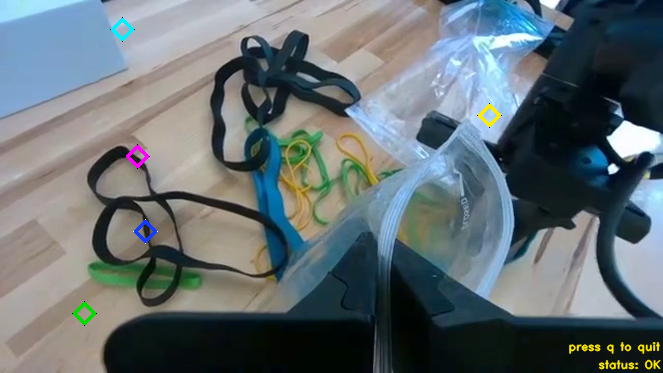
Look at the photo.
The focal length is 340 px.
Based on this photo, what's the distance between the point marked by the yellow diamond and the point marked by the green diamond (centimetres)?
45.7 centimetres.
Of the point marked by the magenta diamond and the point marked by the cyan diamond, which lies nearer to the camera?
The point marked by the magenta diamond.
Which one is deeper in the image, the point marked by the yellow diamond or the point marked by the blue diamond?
The point marked by the yellow diamond.
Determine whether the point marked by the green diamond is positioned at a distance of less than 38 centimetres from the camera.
Yes.
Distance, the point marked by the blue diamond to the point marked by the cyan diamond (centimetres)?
29.5 centimetres.
